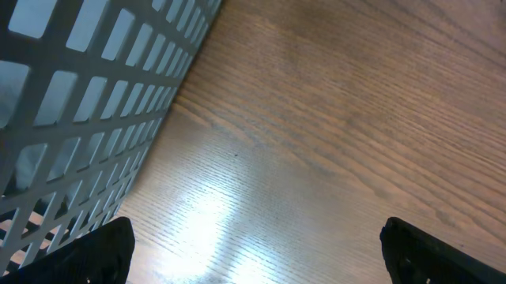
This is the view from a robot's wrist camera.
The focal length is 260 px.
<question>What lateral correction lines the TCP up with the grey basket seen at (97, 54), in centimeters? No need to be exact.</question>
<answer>Something like 8 cm left.</answer>
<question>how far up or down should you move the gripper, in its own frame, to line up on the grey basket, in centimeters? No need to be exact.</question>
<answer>Jog 6 cm up.</answer>
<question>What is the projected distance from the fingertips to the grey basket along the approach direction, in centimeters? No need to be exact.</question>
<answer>Approx. 6 cm.</answer>
